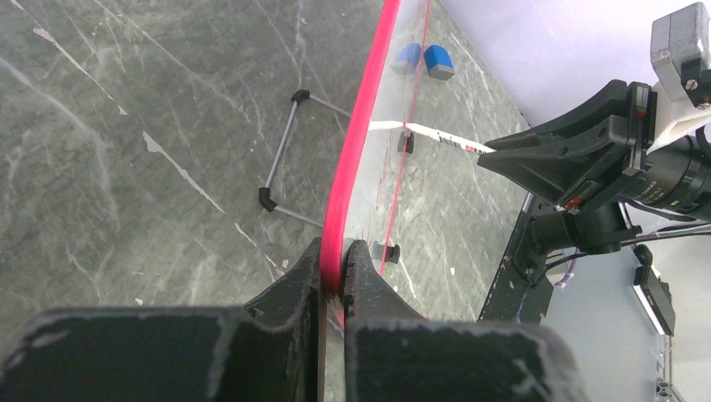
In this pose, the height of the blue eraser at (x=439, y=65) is 1.8 cm.
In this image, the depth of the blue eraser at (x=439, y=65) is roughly 57.8 cm.
